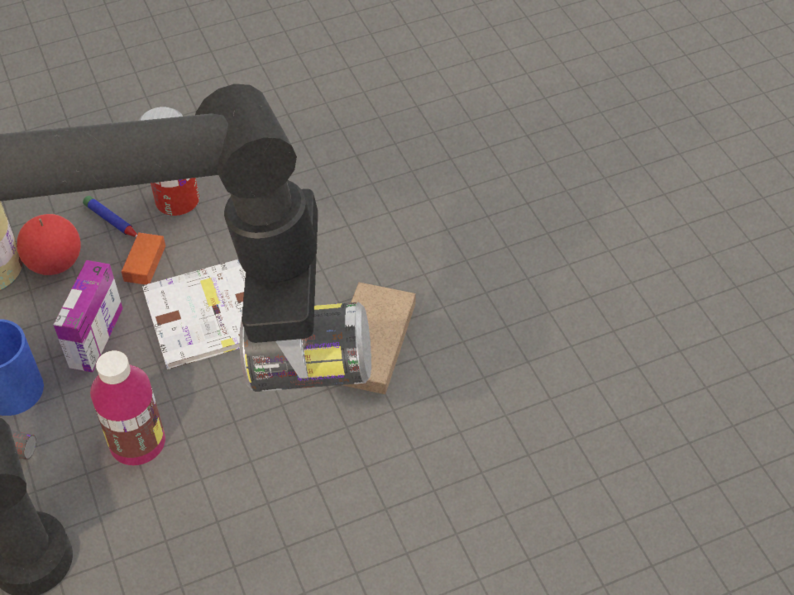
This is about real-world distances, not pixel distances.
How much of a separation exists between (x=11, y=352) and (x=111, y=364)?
20.3cm

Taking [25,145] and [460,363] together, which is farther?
[460,363]

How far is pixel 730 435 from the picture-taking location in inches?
50.67

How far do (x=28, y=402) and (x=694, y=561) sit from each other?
700mm

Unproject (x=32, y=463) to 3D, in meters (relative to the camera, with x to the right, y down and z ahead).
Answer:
(-0.374, 0.170, 1.276)

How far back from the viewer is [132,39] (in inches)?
66.91

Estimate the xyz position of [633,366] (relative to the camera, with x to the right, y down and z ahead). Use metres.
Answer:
(0.256, 0.075, 1.343)

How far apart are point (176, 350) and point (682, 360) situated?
55.0 centimetres

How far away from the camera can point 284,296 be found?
1.00 meters

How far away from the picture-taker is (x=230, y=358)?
1.36 metres

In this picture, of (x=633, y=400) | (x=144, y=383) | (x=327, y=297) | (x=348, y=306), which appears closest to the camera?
(x=348, y=306)

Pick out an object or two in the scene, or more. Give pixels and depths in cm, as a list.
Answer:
- bottle (126, 410): 119.9 cm
- can (323, 353): 109.6 cm

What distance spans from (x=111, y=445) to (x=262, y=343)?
10.01 inches

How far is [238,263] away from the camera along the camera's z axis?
142.9 centimetres

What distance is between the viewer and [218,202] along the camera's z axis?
1.50m

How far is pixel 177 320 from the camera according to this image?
1378 millimetres

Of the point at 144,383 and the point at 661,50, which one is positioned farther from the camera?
the point at 661,50

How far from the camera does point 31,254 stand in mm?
1391
